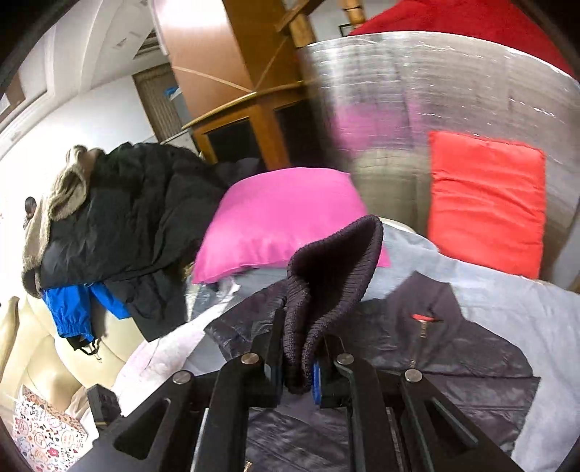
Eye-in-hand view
* **camera-to-red cushion at pixel (x=476, y=230) distance:** 16.4 in
* **breadth of the pink pillow at pixel (x=276, y=212):** 13.8 in
* **Distance (the dark garment at pixel (x=460, y=351), the pink pillow at pixel (x=276, y=212)):** 17.3 in
* **the pink pillow at pixel (x=276, y=212) depth value:** 17.0 in
